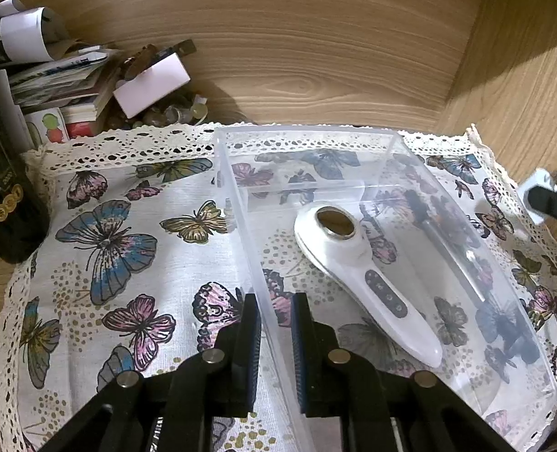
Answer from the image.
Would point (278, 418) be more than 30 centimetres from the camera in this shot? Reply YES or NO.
NO
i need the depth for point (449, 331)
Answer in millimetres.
I'd estimate 186 millimetres.
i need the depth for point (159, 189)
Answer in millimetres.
Roughly 233 millimetres from the viewpoint.
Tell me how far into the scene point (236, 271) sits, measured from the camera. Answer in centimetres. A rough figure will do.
I'd estimate 20 centimetres.
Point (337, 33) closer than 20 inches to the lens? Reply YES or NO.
YES
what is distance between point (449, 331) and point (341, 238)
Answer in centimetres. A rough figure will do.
About 12 centimetres.
